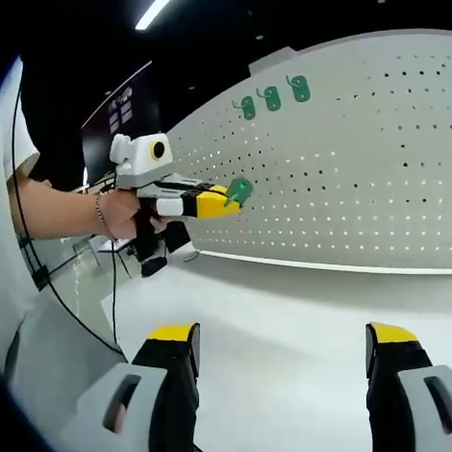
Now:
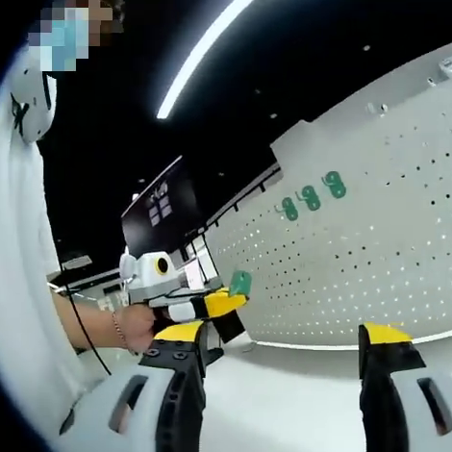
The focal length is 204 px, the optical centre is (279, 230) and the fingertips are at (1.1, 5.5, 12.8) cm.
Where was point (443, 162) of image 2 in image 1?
[420, 94]
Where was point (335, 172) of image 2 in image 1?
[302, 77]
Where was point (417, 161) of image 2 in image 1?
[393, 86]
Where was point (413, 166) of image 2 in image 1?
[386, 89]
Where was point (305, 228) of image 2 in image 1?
[261, 131]
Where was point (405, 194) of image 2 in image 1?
[372, 113]
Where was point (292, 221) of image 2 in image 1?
[248, 121]
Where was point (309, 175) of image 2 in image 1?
[275, 76]
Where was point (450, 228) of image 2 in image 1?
[414, 160]
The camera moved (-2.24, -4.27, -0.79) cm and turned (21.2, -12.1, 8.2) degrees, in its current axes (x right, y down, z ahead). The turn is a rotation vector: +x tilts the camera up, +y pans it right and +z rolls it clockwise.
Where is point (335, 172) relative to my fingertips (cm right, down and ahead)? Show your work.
In image 1: (302, 77)
Lens distortion: too large to triangulate
Depth by eye ≈ 30.8 cm
Right of the camera ≈ 8.9 cm
Down from the camera ≈ -9.2 cm
From the fingertips = (right, down, depth) − fingertips = (8.9, -9.2, 30.8) − (1.1, 5.5, 12.8) = (7.8, -14.7, 18.0) cm
Is that point where the fingertips would close? no
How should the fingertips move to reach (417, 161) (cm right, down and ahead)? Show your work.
In image 1: (393, 86)
Lens distortion: too large to triangulate
Depth by eye ≈ 22.4 cm
Right of the camera ≈ 19.3 cm
Down from the camera ≈ -9.7 cm
From the fingertips = (right, down, depth) − fingertips = (19.3, -9.7, 22.4) − (1.1, 5.5, 12.8) = (18.2, -15.2, 9.6) cm
Is that point where the fingertips would close? no
